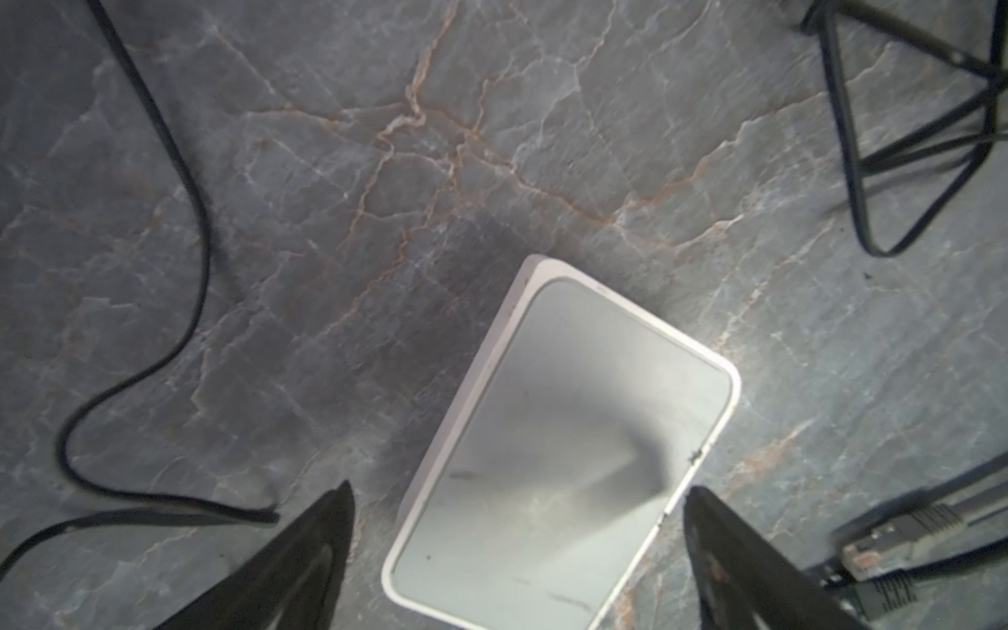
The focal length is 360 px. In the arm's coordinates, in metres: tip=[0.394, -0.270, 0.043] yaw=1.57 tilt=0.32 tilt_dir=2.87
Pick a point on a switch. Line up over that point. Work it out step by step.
Switch: at (562, 436)
Spot straight below the gripper: (505, 499)
Offset right in the image ≈ 0.016 m
Offset up in the image ≈ 0.017 m
Image right, in the arm's axes = (cos(yaw), sin(yaw)) = (cos(1.57), sin(1.57)) = (0.001, 1.000)
Image up, in the arm's axes = (-sin(yaw), cos(yaw)) = (-1.000, 0.001)
Move = offset right * image right + offset up * image up = 0.016 * (0.001, 1.000) + 0.017 * (-1.000, 0.001) = (-0.017, 0.016) m
New position = tip + move = (0.394, -0.270) + (-0.017, 0.016) = (0.377, -0.254) m
Distance to move = sqrt((-0.017)^2 + 0.016^2) = 0.023 m
Lined up before moving (within 0.02 m)? 0.023 >= 0.02, so no
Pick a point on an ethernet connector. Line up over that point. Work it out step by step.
Ethernet connector: at (894, 534)
Spot straight below the gripper: (505, 499)
Offset right in the image ≈ 0.154 m
Offset up in the image ≈ -0.038 m
Image right, in the arm's axes = (cos(yaw), sin(yaw)) = (cos(1.57), sin(1.57)) = (0.001, 1.000)
Image up, in the arm's axes = (-sin(yaw), cos(yaw)) = (-1.000, 0.001)
Move = offset right * image right + offset up * image up = 0.154 * (0.001, 1.000) + (-0.038) * (-1.000, 0.001) = (0.038, 0.154) m
New position = tip + move = (0.394, -0.270) + (0.038, 0.154) = (0.432, -0.116) m
Distance to move = sqrt(0.038^2 + 0.154^2) = 0.159 m
Lined up before moving (within 0.02 m)? 0.159 >= 0.02, so no
